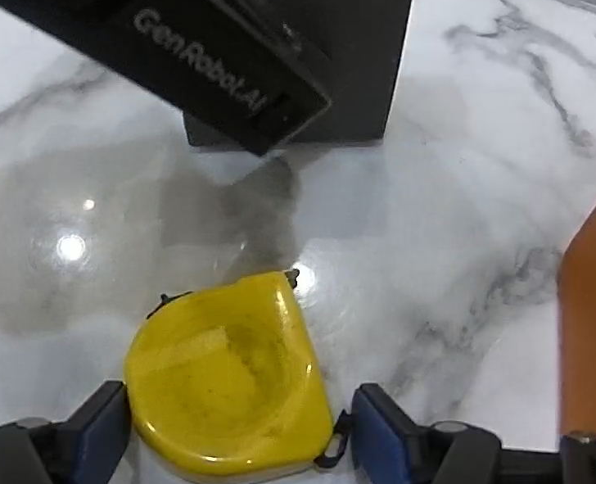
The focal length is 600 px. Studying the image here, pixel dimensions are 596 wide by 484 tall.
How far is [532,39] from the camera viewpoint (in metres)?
0.266

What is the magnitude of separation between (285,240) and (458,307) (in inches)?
2.33

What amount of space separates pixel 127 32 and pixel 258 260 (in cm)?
11.5

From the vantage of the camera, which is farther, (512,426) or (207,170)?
(207,170)

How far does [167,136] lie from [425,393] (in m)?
0.127

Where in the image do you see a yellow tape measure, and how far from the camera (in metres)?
(228, 381), 0.129 metres

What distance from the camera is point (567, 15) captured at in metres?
0.281

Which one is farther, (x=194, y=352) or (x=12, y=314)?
(x=12, y=314)

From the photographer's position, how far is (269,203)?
20.5 centimetres

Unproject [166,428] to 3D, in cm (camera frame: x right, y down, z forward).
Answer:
(-2.7, 3.8, 12.1)

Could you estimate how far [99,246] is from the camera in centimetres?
19.3

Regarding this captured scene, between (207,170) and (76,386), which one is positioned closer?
(76,386)

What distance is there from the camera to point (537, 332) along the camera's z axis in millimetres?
184

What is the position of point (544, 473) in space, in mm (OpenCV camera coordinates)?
(39, 35, 85)

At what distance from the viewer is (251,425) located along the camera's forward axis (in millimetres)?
122

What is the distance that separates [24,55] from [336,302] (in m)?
0.176

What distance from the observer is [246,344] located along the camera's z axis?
134mm

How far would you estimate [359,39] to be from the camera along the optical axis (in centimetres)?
18.1
